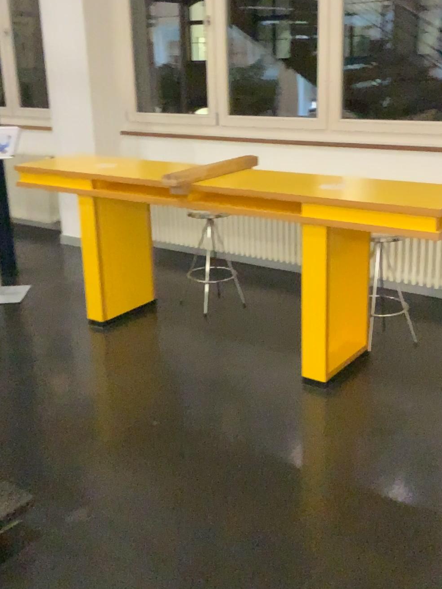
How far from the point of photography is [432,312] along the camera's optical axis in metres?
4.05

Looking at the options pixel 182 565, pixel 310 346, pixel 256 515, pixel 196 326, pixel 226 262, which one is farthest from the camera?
pixel 226 262

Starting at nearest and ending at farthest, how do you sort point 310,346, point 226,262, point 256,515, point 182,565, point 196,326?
point 182,565 < point 256,515 < point 310,346 < point 196,326 < point 226,262

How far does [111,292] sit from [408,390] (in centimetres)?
177

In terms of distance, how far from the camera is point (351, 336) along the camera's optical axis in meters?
3.41

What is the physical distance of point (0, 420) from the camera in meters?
3.06

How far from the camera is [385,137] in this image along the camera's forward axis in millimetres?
4331

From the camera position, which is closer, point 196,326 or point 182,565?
point 182,565

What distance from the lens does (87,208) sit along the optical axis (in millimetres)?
4036

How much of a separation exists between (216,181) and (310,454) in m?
1.37

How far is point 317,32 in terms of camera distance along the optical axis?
443 centimetres

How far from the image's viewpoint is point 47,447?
2868 mm

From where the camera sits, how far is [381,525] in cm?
235

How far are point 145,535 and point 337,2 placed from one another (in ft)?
11.3

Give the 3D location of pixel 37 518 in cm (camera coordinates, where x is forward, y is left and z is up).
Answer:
(244, 61, -74)

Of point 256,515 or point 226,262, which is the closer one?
point 256,515

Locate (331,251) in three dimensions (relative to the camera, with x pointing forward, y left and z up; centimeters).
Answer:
(317, -49, 19)

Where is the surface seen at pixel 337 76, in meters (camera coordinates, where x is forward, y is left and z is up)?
(4.52, -0.75, 1.40)

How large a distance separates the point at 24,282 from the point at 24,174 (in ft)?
2.95

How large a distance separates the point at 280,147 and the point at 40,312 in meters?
1.87

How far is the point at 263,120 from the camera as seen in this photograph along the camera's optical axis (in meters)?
4.83

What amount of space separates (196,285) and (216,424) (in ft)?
5.79
